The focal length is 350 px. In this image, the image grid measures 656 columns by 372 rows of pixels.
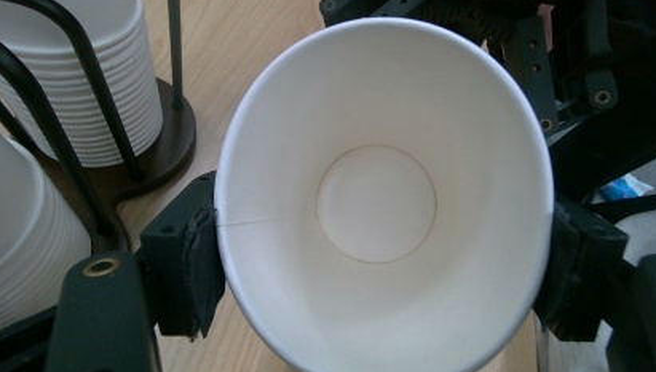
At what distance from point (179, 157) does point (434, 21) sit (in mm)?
175

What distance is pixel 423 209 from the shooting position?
0.365 ft

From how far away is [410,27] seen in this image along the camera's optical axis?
7.7cm

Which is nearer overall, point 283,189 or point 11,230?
point 283,189

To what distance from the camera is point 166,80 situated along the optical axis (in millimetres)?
276

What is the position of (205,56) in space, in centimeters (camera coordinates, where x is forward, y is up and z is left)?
(30.2, 11.3, 10.8)

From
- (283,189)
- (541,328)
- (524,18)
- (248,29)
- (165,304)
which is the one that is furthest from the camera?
(248,29)

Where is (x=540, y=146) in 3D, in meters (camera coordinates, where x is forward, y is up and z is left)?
(0.071, 0.008, -0.044)

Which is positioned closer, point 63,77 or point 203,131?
point 63,77

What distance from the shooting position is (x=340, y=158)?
11.3 centimetres

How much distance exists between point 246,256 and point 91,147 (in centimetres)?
16.7

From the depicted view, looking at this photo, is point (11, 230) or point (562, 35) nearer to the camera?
point (11, 230)

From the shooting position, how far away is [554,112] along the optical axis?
0.141m

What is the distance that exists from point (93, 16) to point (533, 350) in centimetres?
31.9

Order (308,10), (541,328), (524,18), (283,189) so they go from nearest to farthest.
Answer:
1. (283,189)
2. (524,18)
3. (541,328)
4. (308,10)

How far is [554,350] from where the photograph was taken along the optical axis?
0.224 meters

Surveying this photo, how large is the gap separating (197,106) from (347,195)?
20.0 cm

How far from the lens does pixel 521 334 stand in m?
0.243

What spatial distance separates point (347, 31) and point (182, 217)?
0.055 meters

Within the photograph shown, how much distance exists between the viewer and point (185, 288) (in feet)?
0.223

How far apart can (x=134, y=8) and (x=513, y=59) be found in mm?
177

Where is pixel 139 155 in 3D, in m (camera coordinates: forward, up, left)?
(0.222, 0.020, 0.122)

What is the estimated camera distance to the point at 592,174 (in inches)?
16.75
